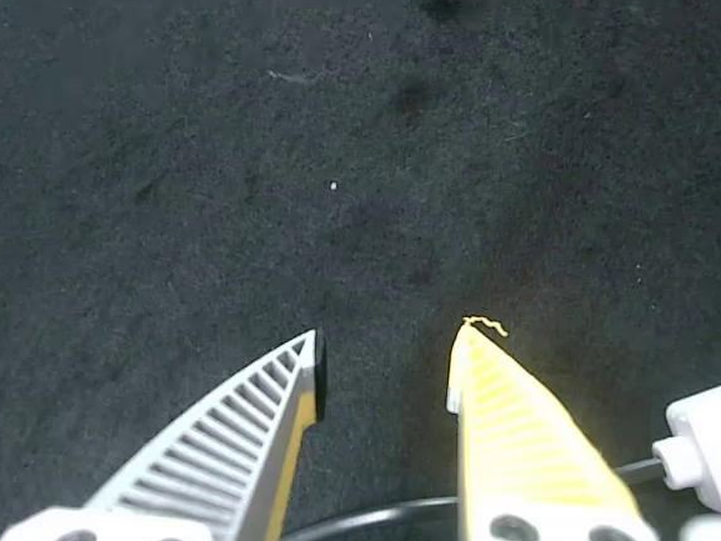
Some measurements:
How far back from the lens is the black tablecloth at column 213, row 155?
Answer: 19.8 centimeters
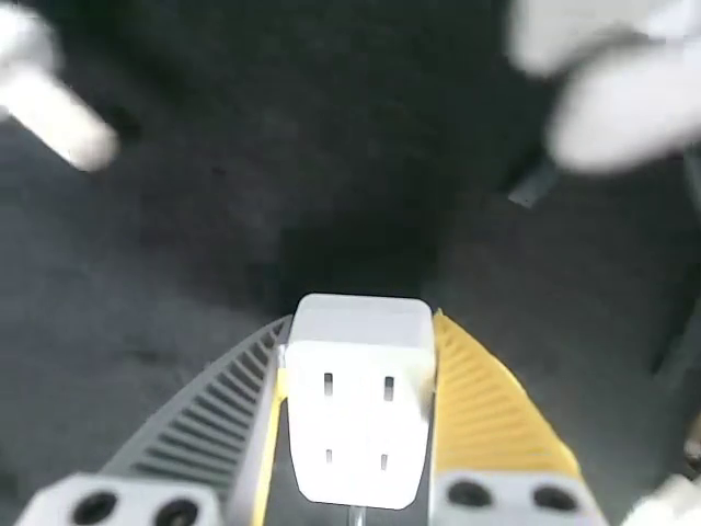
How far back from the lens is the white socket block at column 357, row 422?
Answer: 11.2 centimeters
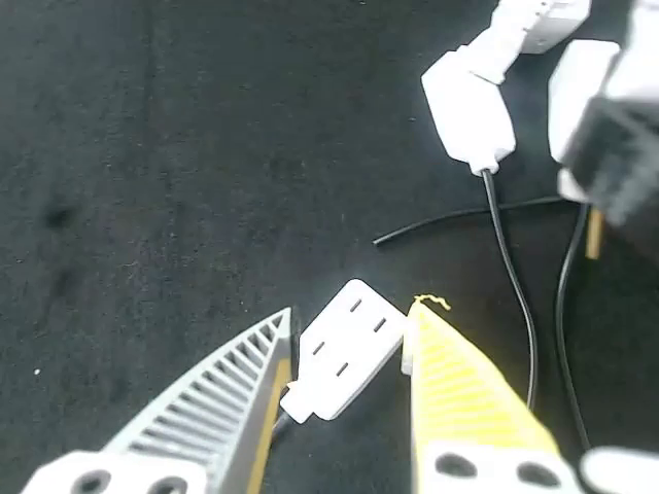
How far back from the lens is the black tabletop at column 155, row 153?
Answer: 24.5 centimeters
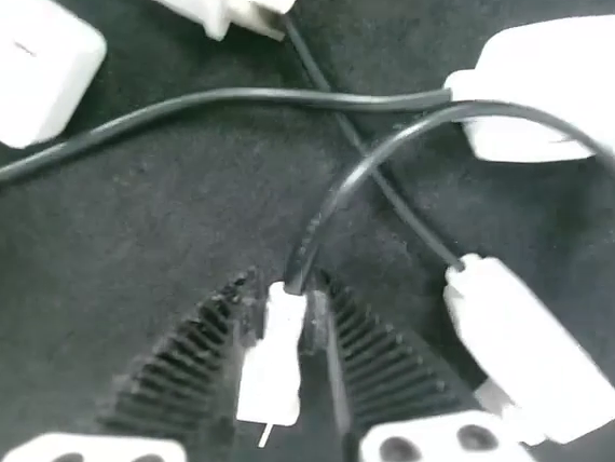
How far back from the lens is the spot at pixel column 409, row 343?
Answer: 10.1 centimeters
